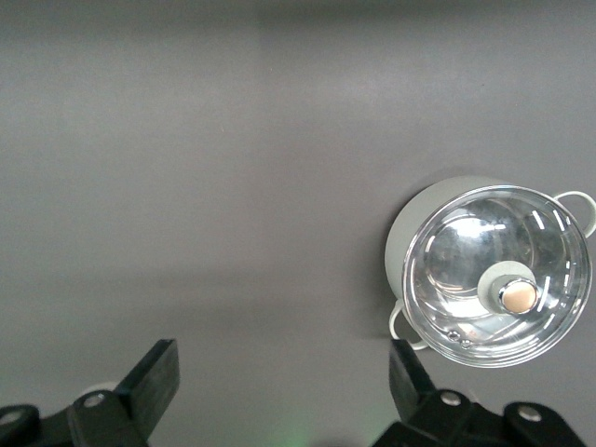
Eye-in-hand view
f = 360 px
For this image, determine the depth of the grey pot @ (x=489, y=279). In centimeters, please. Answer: 43.1cm.
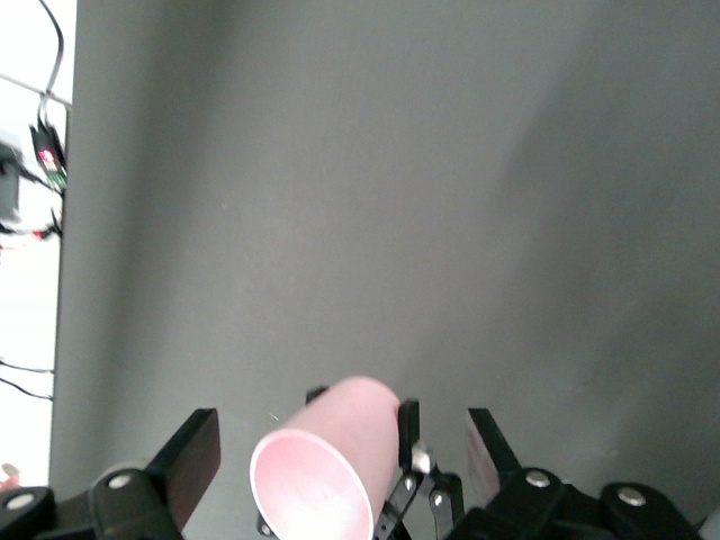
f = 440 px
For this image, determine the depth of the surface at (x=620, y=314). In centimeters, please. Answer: 59.2cm.
